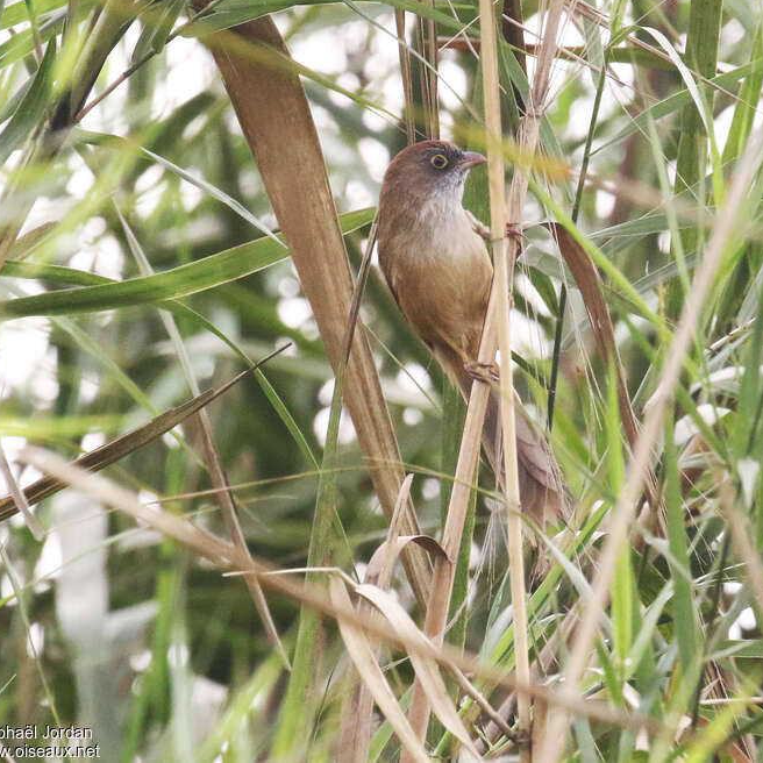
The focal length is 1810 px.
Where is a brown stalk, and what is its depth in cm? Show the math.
Location: (306, 592)
Opposite edges: (20, 458), (654, 729)
Apparent size = √((654 - 20)² + (729 - 458)²) = 689 px
True size ≈ 25.0 cm
Distance from the camera = focal length × true size / apparent size = 1810 × 25.0 / 689 = 65.7 cm
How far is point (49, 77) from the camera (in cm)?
83.8
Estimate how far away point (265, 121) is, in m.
0.917
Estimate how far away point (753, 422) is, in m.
0.707
